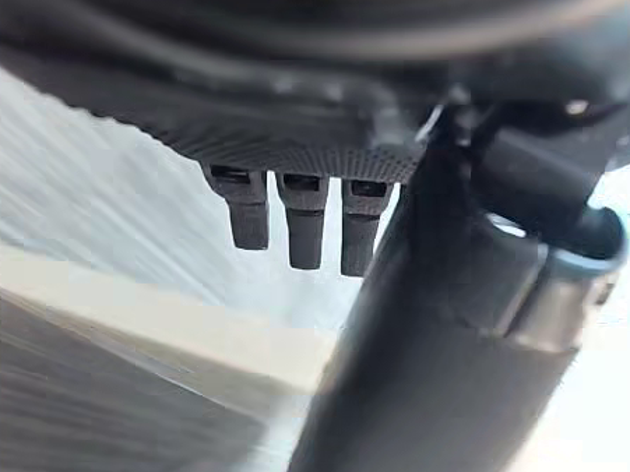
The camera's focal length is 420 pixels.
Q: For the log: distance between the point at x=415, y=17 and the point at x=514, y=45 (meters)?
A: About 0.010 meters, straight-line.
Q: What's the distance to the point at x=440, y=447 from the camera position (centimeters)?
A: It's 5.8 centimeters away.
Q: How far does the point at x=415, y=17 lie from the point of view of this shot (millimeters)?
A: Roughly 44 millimeters.
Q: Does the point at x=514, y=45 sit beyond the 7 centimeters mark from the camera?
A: nope
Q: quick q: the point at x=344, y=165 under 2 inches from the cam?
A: nope
